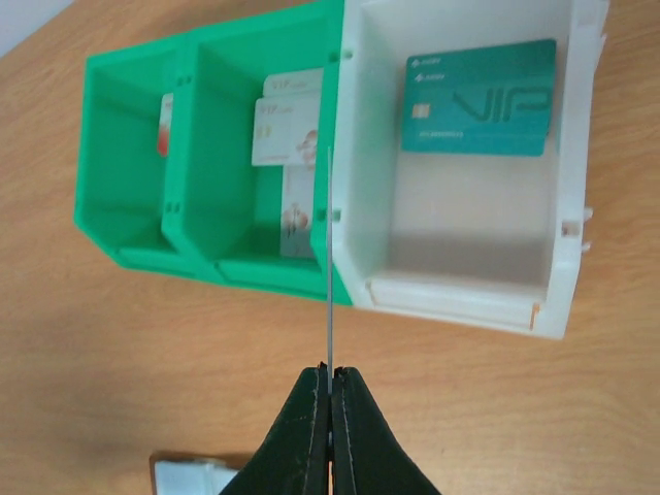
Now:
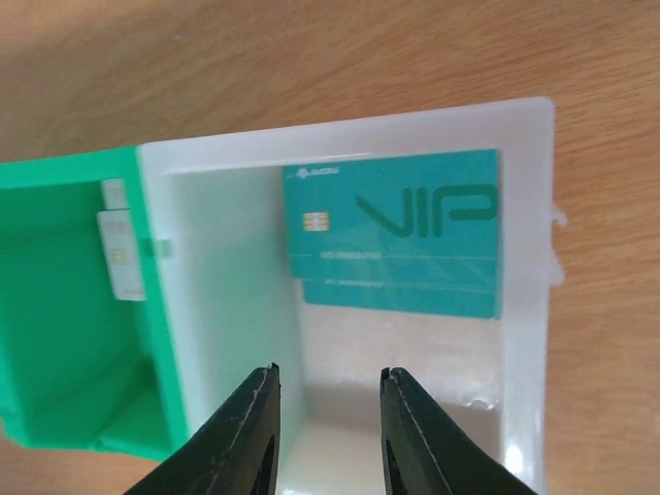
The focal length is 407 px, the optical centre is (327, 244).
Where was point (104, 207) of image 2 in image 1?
[262, 96]
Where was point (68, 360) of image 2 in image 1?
[216, 189]
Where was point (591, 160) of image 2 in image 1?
[626, 49]
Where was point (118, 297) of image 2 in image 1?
[253, 164]
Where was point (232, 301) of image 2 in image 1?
[370, 115]
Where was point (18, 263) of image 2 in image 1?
[210, 104]
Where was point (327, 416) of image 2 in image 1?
[404, 262]
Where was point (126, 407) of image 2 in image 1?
[236, 254]
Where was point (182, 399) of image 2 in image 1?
[331, 158]
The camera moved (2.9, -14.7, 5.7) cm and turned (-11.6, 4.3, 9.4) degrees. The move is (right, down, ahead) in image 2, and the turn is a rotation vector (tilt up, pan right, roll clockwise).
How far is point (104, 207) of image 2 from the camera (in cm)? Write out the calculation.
Same point in image 1: (262, 96)
Lens distortion: small
Corrected for the turn = (262, 96) rotated by (11.6, -4.3, -9.4) degrees = (188, 8)
Disparity in y = 8 - 207 = -199 px
Pixels from centre = 8 - 244 = -236 px
Depth = (focal length × move down - pixels from centre × move ahead) / disparity = (407 × (-14.7) - (-236) × 5.7) / (-199) = (-5982.9 - (-1345.2)) / (-199) = -4637.7 / (-199) = 23.3 cm
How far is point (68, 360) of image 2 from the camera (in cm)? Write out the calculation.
Same point in image 1: (216, 189)
Lens distortion: small
Corrected for the turn = (216, 189) rotated by (11.6, -4.3, -9.4) degrees = (161, 123)
Disparity in y = 123 - 360 = -237 px
Pixels from centre = 123 - 244 = -121 px
Depth = (focal length × move down - pixels from centre × move ahead) / disparity = (407 × (-14.7) - (-121) × 5.7) / (-237) = (-5982.9 - (-689.7)) / (-237) = -5293.2 / (-237) = 22.3 cm
